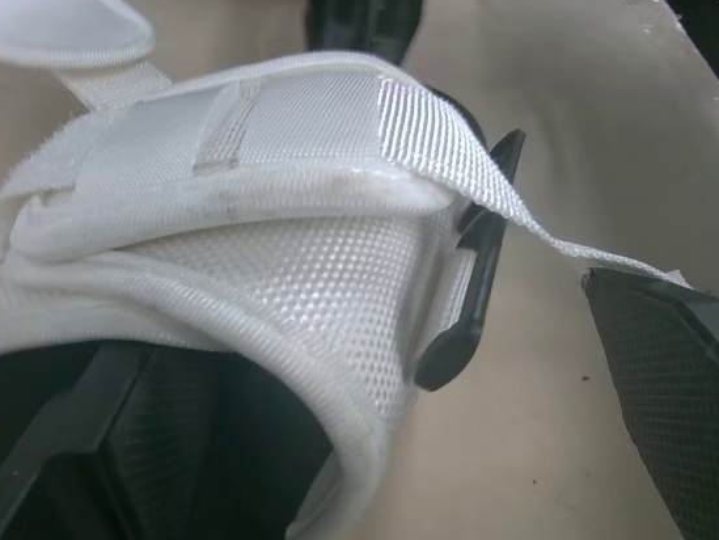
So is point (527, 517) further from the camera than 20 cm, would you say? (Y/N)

N

